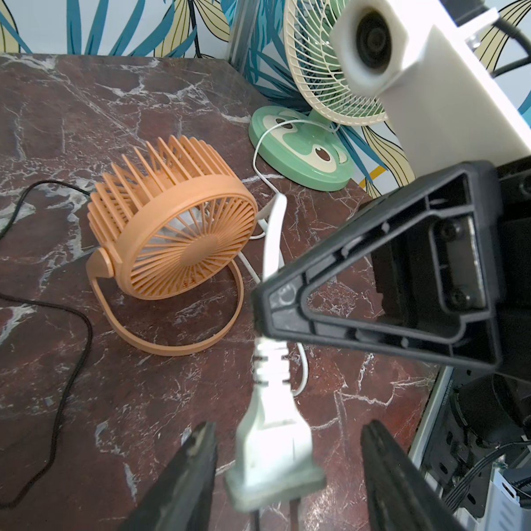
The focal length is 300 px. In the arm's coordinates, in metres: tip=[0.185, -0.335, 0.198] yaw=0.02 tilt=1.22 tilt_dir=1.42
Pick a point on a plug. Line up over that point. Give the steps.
Plug: pixel (274, 463)
Where the gripper would land: (287, 432)
Gap right in the picture ≈ -0.007 m
Gap up in the picture ≈ -0.009 m
Picture right, in the arm's axes = (cos(yaw), sin(yaw)) = (cos(0.02), sin(0.02)) = (1.000, 0.020)
Picture up, in the arm's axes = (-sin(yaw), cos(yaw)) = (-0.020, 1.000)
Move = gap right × picture right + gap up × picture up = -0.007 × (1.000, 0.020) + (-0.009) × (-0.020, 1.000) = (-0.007, -0.009) m
Goal = tip + move = (0.185, -0.335) + (-0.007, -0.009) = (0.178, -0.344) m
Length of the move = √((-0.007)² + (-0.009)²) = 0.011 m
Lined up already (within 0.02 m)? 0.011 < 0.02, so yes
